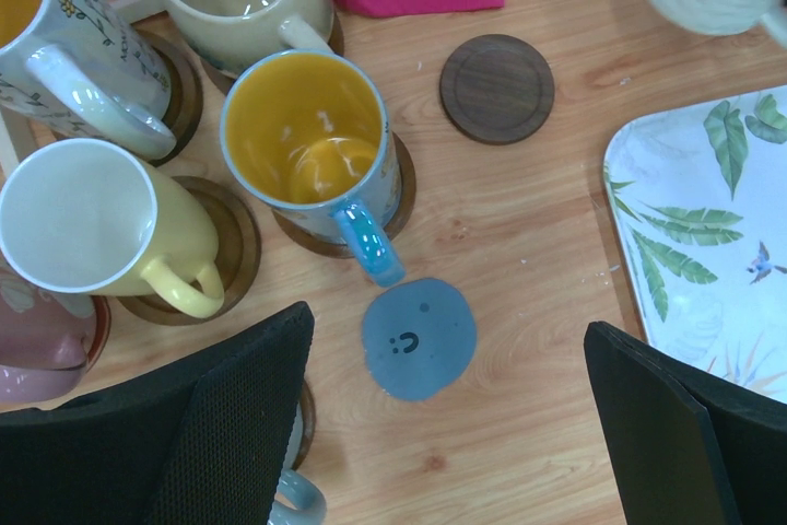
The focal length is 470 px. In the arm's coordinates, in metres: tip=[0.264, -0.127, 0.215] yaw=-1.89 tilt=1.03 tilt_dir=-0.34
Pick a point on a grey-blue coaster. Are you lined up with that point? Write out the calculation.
Grey-blue coaster: at (420, 327)
Where the gripper would land if lowered vertically: (441, 335)
Offset right in the image ≈ -0.015 m
Offset up in the image ≈ 0.005 m
Image right, in the arm's axes = (cos(yaw), sin(yaw)) = (cos(-1.89), sin(-1.89)) = (-0.314, -0.949)
Image up, in the arm's axes = (-sin(yaw), cos(yaw)) = (0.949, -0.314)
Move = offset right × image right + offset up × image up = -0.015 × (-0.314, -0.949) + 0.005 × (0.949, -0.314) = (0.009, 0.013) m
New position = tip + move = (0.264, -0.127) + (0.009, 0.013) = (0.273, -0.114) m
Length of the move = √(0.009² + 0.013²) = 0.016 m
Lined up (within 0.02 m)? 0.016 < 0.02, so yes
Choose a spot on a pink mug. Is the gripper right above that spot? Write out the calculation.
Pink mug: at (44, 328)
Where the gripper would land if lowered vertically: (441, 335)
Offset right in the image ≈ -0.240 m
Offset up in the image ≈ -0.003 m
Image right, in the arm's axes = (cos(yaw), sin(yaw)) = (cos(-1.89), sin(-1.89)) = (-0.314, -0.949)
Image up, in the arm's axes = (-sin(yaw), cos(yaw)) = (0.949, -0.314)
Move = offset right × image right + offset up × image up = -0.240 × (-0.314, -0.949) + (-0.003) × (0.949, -0.314) = (0.073, 0.229) m
New position = tip + move = (0.264, -0.127) + (0.073, 0.229) = (0.337, 0.102) m
Length of the move = √(0.073² + 0.229²) = 0.240 m
Lined up (within 0.02 m)? 0.240 ≥ 0.02, so no
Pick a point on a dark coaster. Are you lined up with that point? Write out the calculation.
Dark coaster: at (497, 81)
Where the gripper would land if lowered vertically: (441, 335)
Offset right in the image ≈ 0.039 m
Offset up in the image ≈ 0.197 m
Image right, in the arm's axes = (cos(yaw), sin(yaw)) = (cos(-1.89), sin(-1.89)) = (-0.314, -0.949)
Image up, in the arm's axes = (-sin(yaw), cos(yaw)) = (0.949, -0.314)
Move = offset right × image right + offset up × image up = 0.039 × (-0.314, -0.949) + 0.197 × (0.949, -0.314) = (0.175, -0.099) m
New position = tip + move = (0.264, -0.127) + (0.175, -0.099) = (0.439, -0.226) m
Length of the move = √(0.175² + (-0.099)²) = 0.201 m
Lined up (within 0.02 m)? 0.201 ≥ 0.02, so no
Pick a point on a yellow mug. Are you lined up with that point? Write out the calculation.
Yellow mug: at (105, 230)
Where the gripper would land if lowered vertically: (441, 335)
Offset right in the image ≈ -0.219 m
Offset up in the image ≈ 0.061 m
Image right, in the arm's axes = (cos(yaw), sin(yaw)) = (cos(-1.89), sin(-1.89)) = (-0.314, -0.949)
Image up, in the arm's axes = (-sin(yaw), cos(yaw)) = (0.949, -0.314)
Move = offset right × image right + offset up × image up = -0.219 × (-0.314, -0.949) + 0.061 × (0.949, -0.314) = (0.127, 0.189) m
New position = tip + move = (0.264, -0.127) + (0.127, 0.189) = (0.391, 0.062) m
Length of the move = √(0.127² + 0.189²) = 0.228 m
Lined up (within 0.02 m)? 0.228 ≥ 0.02, so no
